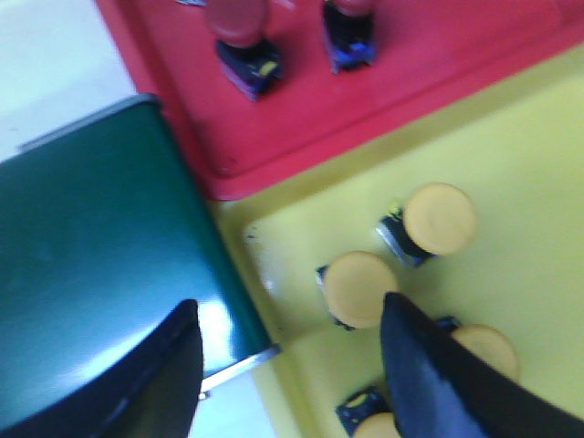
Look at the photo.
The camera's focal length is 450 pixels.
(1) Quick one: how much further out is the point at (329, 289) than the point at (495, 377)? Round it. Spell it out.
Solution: Fifteen centimetres
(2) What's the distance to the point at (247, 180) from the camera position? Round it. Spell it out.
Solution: Twenty-nine centimetres
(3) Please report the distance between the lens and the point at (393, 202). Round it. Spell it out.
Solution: Thirty-one centimetres
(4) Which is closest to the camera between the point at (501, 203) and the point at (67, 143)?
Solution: The point at (67, 143)
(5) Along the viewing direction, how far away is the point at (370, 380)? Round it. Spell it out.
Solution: Twenty-nine centimetres
